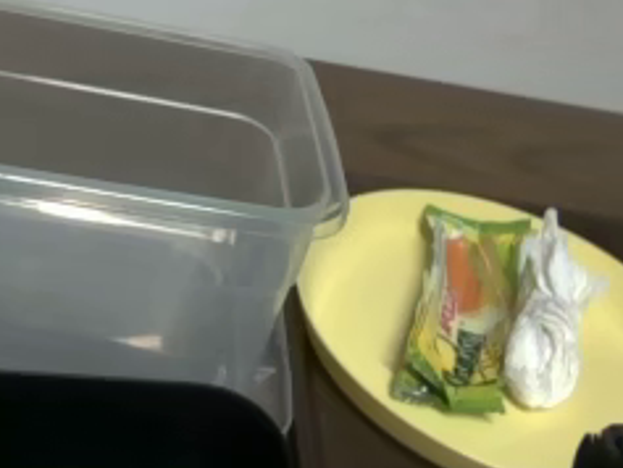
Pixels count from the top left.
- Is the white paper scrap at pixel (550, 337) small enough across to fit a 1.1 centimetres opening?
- no
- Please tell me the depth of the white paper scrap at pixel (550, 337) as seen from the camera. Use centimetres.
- 35.2 centimetres
